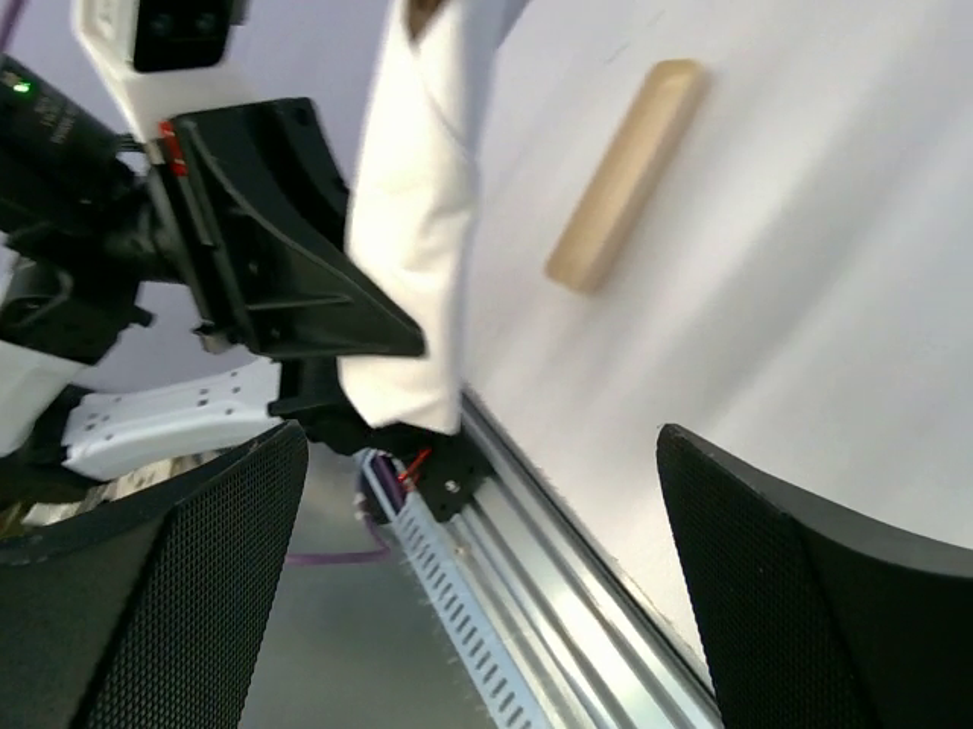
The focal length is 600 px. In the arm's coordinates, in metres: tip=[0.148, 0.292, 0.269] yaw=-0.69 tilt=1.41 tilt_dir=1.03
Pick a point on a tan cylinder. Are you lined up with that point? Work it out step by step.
Tan cylinder: at (613, 204)
Going straight down, the gripper lands at: (803, 559)
Gap right in the picture: about -0.078 m
Gap up in the picture: about 0.284 m
Picture right, in the arm's axes = (cos(yaw), sin(yaw)) = (cos(-0.69), sin(-0.69)) = (0.771, -0.637)
Picture up, in the arm's axes = (-sin(yaw), cos(yaw)) = (0.637, 0.771)
Move = gap right * picture right + gap up * picture up = -0.078 * (0.771, -0.637) + 0.284 * (0.637, 0.771) = (0.121, 0.269) m
New position = tip + move = (0.148, 0.292) + (0.121, 0.269) = (0.269, 0.561) m
Length of the move = sqrt(0.121^2 + 0.269^2) = 0.295 m
Lined up (within 0.02 m)? 0.295 >= 0.02, so no
